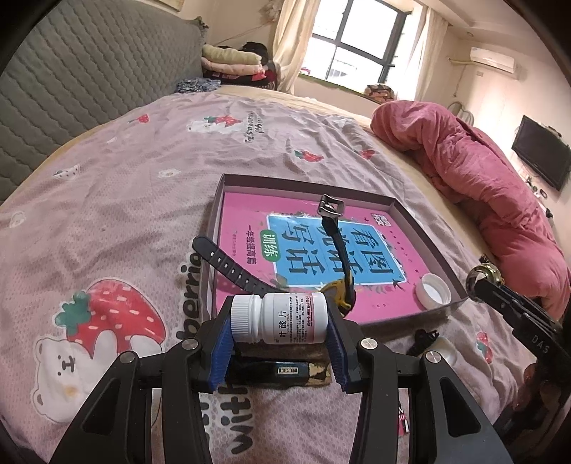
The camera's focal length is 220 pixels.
What depth does the camera see the shallow box at (380, 256) at? Roughly is fine.
Answer:
11 inches
What depth does the camera see the pink book at (250, 213) at? Roughly is fine.
Answer:
11 inches
What depth does the camera see the spot at (143, 192) at? Roughly is fine.
Answer:
10 inches
What depth does the camera see the spot at (277, 290) at? Roughly is fine.
Answer:
8 inches
What depth does the camera see the dark lighter at (281, 370) at? Roughly is fine.
Answer:
6 inches
What depth does the camera see the white cap at (433, 291) at? Roughly is fine.
Answer:
9 inches
is the white pill bottle at (278, 317) more distant from the lens than the strawberry-print sheet at (107, 200)
Yes or no?
Answer:
no
